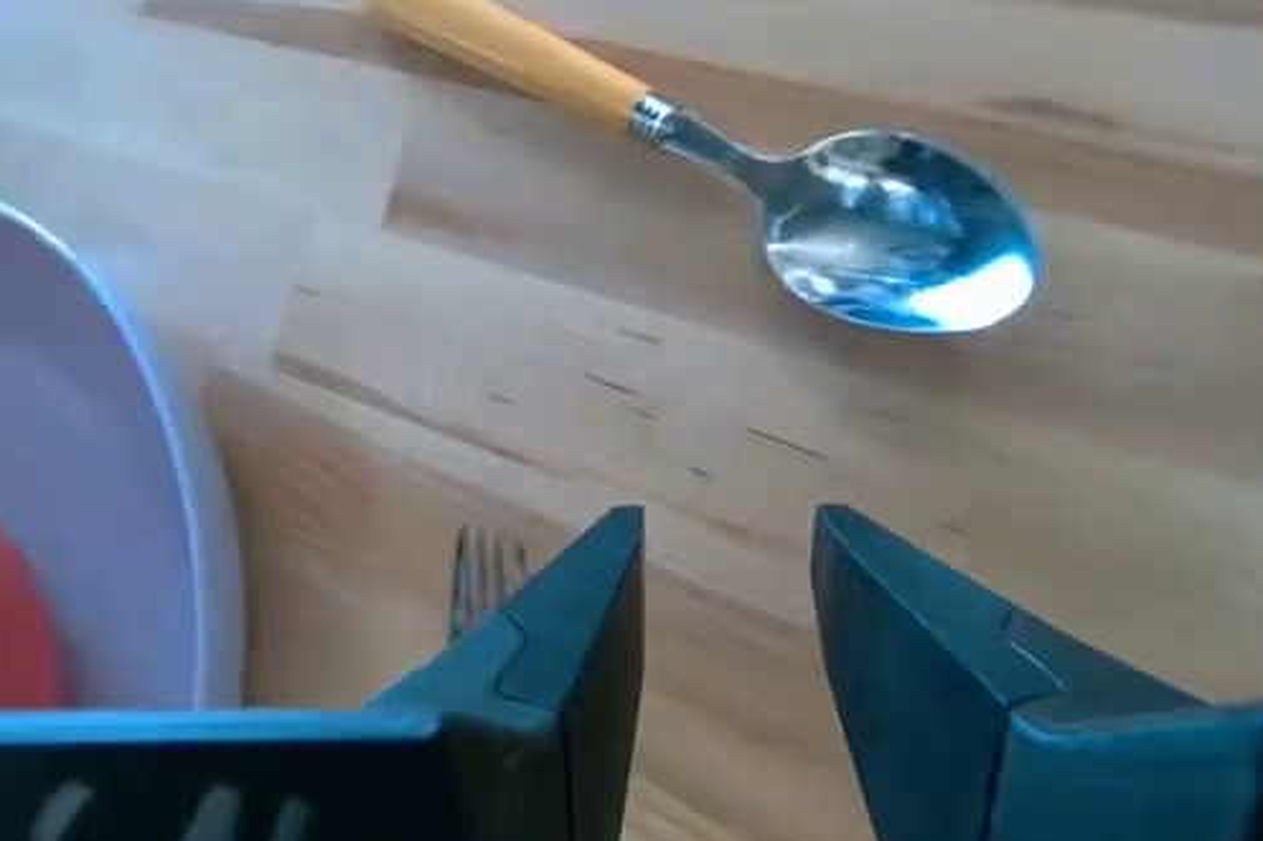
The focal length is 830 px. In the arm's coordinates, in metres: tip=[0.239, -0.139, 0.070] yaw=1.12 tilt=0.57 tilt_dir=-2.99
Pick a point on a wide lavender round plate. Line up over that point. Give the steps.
Wide lavender round plate: at (3, 387)
Where the gripper would land: (830, 513)
Error right in the image ≈ -0.270 m
Error up in the image ≈ 0.036 m
Image right, in the arm's axes = (cos(yaw), sin(yaw)) = (cos(1.12), sin(1.12)) = (0.436, 0.900)
Image up, in the arm's axes = (-sin(yaw), cos(yaw)) = (-0.900, 0.436)
Move = error right * image right + error up * image up = -0.270 * (0.436, 0.900) + 0.036 * (-0.900, 0.436) = (-0.150, -0.227) m
New position = tip + move = (0.239, -0.139) + (-0.150, -0.227) = (0.089, -0.366) m
Length of the move = sqrt((-0.150)^2 + (-0.227)^2) = 0.272 m
Lined up to begin with (within 0.02 m)? 0.272 >= 0.02, so no
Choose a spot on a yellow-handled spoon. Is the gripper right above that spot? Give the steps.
Yellow-handled spoon: at (895, 232)
Where the gripper would land: (830, 513)
Error right in the image ≈ 0.017 m
Error up in the image ≈ 0.061 m
Image right, in the arm's axes = (cos(yaw), sin(yaw)) = (cos(1.12), sin(1.12)) = (0.436, 0.900)
Image up, in the arm's axes = (-sin(yaw), cos(yaw)) = (-0.900, 0.436)
Move = error right * image right + error up * image up = 0.017 * (0.436, 0.900) + 0.061 * (-0.900, 0.436) = (-0.047, 0.042) m
New position = tip + move = (0.239, -0.139) + (-0.047, 0.042) = (0.192, -0.097) m
Length of the move = sqrt((-0.047)^2 + 0.042^2) = 0.063 m
Lined up (within 0.02 m)? 0.063 >= 0.02, so no
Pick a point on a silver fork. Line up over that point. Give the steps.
Silver fork: at (489, 557)
Where the gripper would land: (830, 513)
Error right in the image ≈ -0.087 m
Error up in the image ≈ -0.013 m
Image right, in the arm's axes = (cos(yaw), sin(yaw)) = (cos(1.12), sin(1.12)) = (0.436, 0.900)
Image up, in the arm's axes = (-sin(yaw), cos(yaw)) = (-0.900, 0.436)
Move = error right * image right + error up * image up = -0.087 * (0.436, 0.900) + (-0.013) * (-0.900, 0.436) = (-0.026, -0.084) m
New position = tip + move = (0.239, -0.139) + (-0.026, -0.084) = (0.213, -0.223) m
Length of the move = sqrt((-0.026)^2 + (-0.084)^2) = 0.088 m
Lined up to begin with (within 0.02 m)? 0.088 >= 0.02, so no
